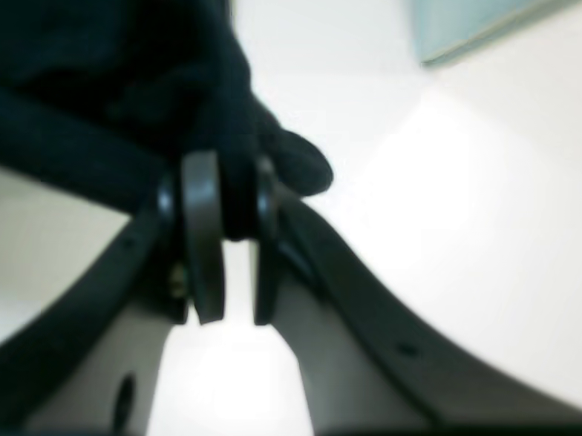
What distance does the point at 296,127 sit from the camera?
291 mm

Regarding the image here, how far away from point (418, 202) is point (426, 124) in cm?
6.7

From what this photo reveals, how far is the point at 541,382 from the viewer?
1.381 ft

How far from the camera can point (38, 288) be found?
0.200 metres

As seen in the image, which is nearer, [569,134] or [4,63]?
[4,63]

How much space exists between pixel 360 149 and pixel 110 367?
11.05 inches

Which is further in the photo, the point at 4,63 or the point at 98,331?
the point at 4,63

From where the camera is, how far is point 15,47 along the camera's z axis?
19.2 cm

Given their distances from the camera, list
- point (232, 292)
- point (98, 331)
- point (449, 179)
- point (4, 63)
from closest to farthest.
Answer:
1. point (98, 331)
2. point (4, 63)
3. point (232, 292)
4. point (449, 179)

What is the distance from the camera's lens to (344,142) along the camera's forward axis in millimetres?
311

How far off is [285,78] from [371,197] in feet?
0.361

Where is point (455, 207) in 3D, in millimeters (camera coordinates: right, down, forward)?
(137, -9, 370)

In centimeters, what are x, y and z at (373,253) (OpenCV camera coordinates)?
(6.0, 2.7, 32.1)

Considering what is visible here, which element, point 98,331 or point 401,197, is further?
point 401,197

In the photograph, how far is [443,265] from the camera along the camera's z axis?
1.178 feet

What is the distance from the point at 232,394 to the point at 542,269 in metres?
0.330

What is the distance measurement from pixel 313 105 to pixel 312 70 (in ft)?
0.087

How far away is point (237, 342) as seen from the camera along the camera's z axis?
0.852ft

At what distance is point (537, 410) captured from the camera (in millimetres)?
51

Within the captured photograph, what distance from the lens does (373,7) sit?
1.100 feet

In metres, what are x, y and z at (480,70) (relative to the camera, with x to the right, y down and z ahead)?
(0.170, -0.135, 0.396)

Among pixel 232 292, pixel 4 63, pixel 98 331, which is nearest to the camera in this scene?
pixel 98 331

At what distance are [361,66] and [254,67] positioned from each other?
0.093 metres
